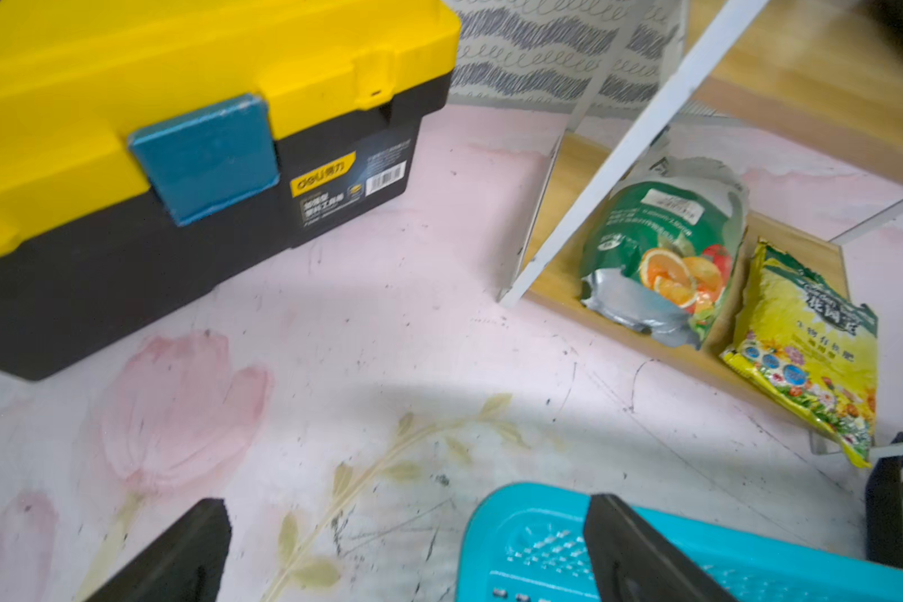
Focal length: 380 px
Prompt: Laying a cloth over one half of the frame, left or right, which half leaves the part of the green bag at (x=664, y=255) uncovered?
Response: Left

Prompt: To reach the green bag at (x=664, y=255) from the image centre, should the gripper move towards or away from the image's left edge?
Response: Away from

